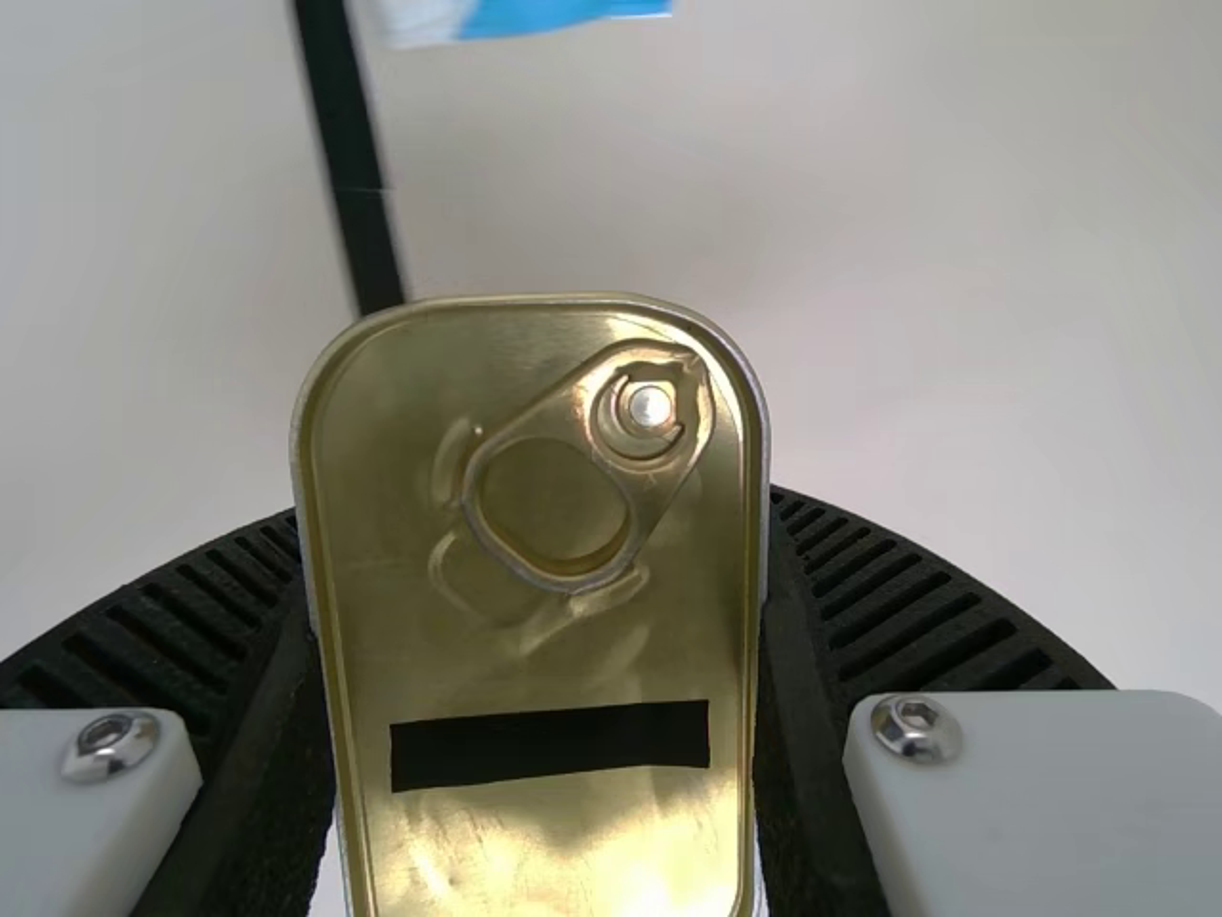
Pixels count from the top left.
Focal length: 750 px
(1) what depth is the short black strip at
(in cm) Number only.
Solution: 9.1
(2) Work out how long the short black strip is. (in cm) Number only.
Solution: 3.8
